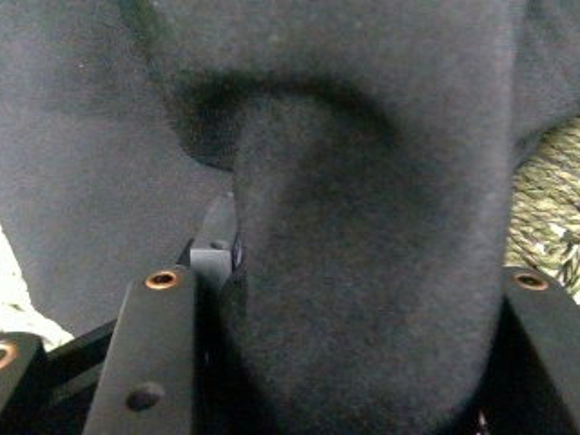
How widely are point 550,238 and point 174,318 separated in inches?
4.80

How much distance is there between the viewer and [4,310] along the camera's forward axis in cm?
14.2

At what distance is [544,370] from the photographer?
0.174ft

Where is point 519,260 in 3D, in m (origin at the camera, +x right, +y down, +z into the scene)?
(0.077, 0.014, 0.129)

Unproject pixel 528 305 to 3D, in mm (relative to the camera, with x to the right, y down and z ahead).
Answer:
(41, 15, 66)

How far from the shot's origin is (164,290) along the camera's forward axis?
0.239ft

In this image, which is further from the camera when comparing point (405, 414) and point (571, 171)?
point (571, 171)

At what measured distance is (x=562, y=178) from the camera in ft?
0.409

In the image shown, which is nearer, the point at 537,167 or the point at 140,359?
the point at 140,359

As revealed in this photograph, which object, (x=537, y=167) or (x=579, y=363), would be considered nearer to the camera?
(x=579, y=363)

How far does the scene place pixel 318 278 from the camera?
61 mm

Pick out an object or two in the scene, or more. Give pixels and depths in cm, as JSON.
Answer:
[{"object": "dark garment", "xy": [368, 272], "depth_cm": 6.0}]

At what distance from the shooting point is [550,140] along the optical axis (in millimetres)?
125

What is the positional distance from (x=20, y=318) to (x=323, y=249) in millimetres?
134

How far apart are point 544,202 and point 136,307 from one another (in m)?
0.126

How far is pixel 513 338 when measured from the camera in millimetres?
63

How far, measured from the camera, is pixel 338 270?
0.061m
